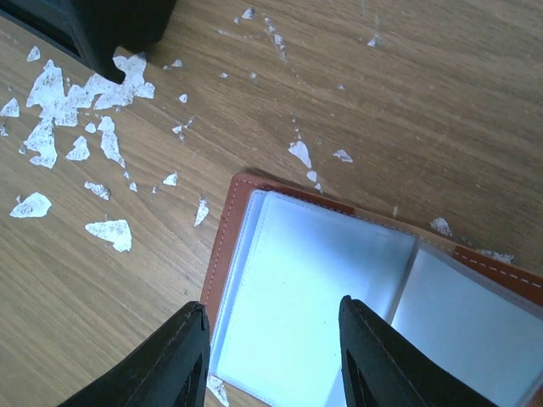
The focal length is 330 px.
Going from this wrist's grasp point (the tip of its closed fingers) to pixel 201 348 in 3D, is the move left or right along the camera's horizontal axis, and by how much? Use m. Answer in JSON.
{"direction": "left", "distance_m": 0.020}

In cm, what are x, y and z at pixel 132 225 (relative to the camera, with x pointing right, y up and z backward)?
(-7.8, -1.2, -18.4)

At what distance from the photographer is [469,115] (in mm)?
128

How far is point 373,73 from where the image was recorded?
0.454 ft

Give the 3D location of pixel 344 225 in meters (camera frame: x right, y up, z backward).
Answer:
(0.030, -0.009, -0.136)

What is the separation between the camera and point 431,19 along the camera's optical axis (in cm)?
13.0

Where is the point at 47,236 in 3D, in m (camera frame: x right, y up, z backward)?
(-0.142, -0.020, -0.206)

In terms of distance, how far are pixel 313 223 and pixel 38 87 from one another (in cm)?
18.9

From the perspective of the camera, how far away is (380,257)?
0.133 metres

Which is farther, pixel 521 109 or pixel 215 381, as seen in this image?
pixel 215 381

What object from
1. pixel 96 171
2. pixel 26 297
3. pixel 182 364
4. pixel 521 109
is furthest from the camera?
pixel 26 297

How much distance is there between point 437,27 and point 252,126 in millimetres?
86

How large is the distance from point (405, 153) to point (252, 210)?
0.227ft

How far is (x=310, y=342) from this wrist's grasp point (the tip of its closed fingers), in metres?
0.058

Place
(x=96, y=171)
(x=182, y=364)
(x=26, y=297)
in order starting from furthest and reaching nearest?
(x=26, y=297), (x=96, y=171), (x=182, y=364)

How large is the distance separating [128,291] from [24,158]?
11.1 cm

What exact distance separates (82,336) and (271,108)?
0.583 ft

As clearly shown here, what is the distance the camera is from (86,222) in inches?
7.68

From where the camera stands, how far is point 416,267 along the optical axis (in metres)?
0.128

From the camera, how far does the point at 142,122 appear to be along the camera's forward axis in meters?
0.177

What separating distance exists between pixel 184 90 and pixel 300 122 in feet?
0.210

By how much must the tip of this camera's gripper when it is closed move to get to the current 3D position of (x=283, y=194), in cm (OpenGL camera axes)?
(0.4, 3.7, -5.3)

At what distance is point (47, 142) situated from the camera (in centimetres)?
20.1

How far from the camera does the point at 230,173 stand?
16.3 centimetres

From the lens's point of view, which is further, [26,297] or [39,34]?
[26,297]

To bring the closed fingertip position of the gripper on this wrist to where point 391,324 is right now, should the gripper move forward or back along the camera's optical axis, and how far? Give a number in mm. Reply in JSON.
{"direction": "forward", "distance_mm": 37}

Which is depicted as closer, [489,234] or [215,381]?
[489,234]
